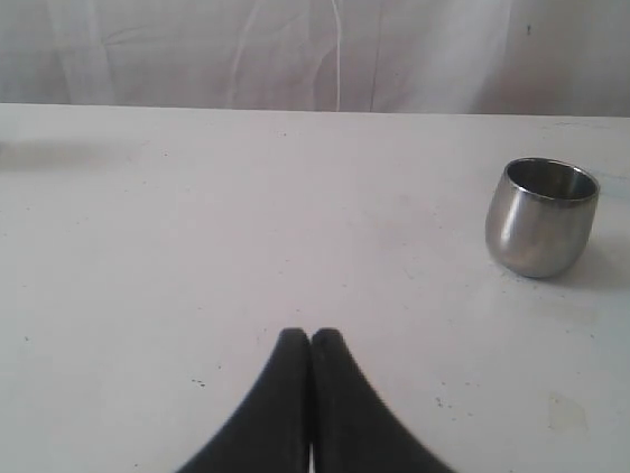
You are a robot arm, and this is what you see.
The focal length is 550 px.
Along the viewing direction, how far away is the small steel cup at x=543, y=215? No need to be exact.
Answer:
399 millimeters
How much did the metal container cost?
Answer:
The photo can't show what it cost.
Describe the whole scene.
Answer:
A white, slightly marked tabletop fills most of the view, with a pale sheet-like backdrop behind it. A silver metal cup stands on the right, and a dark pointed gripper reaches in from the bottom. Part of a dark object or shadow is just visible at the far left edge.
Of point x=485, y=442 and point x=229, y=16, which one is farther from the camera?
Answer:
Point x=229, y=16
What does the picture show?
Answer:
A shiny metal cup stands on a mostly empty white surface, with dark gripper fingers at the bottom edge.
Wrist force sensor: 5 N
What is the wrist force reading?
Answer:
5 N
